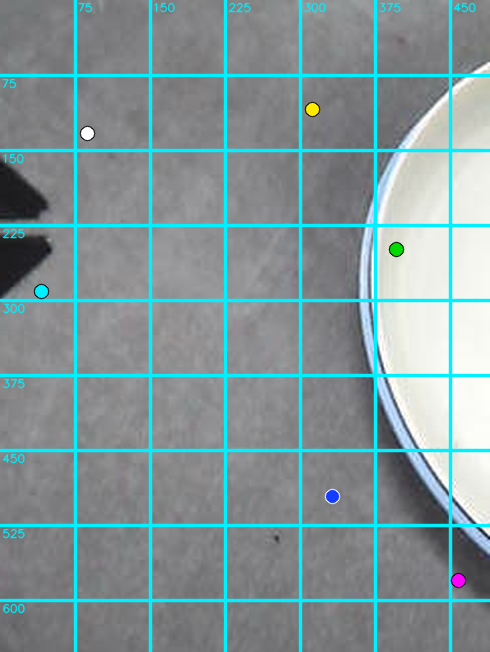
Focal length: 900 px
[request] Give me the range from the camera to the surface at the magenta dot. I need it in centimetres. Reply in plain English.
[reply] Estimated at 30.0 centimeters.
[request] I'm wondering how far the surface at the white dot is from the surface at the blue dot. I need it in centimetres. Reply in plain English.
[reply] Just about 14.8 centimeters.
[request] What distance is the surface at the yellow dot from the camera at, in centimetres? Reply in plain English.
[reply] Its depth is about 33.4 centimeters.
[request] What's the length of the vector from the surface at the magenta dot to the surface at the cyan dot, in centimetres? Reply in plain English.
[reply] About 16.2 centimeters.
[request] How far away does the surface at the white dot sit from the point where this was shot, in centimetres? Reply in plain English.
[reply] It's about 31.1 centimeters away.
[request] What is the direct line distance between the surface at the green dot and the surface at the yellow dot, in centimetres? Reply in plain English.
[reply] It's about 6.6 centimeters.
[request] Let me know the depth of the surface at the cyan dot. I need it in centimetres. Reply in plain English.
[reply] 29.4 centimeters.
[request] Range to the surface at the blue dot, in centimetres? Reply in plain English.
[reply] The depth is 29.8 centimeters.
